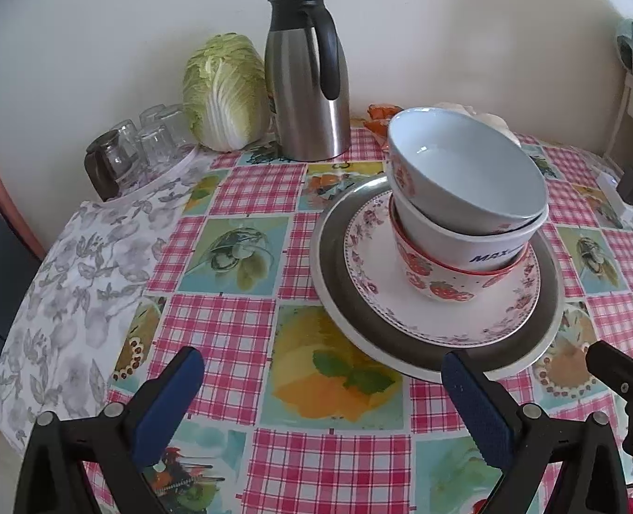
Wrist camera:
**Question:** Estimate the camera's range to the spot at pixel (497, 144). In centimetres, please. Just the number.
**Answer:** 17.5

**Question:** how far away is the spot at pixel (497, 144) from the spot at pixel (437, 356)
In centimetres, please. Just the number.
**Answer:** 16.4

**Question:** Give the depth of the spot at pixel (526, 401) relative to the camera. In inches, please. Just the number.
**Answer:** 7.1

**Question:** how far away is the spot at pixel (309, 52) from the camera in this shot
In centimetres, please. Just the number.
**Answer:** 31.6

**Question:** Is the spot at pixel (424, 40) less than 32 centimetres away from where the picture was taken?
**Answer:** No.

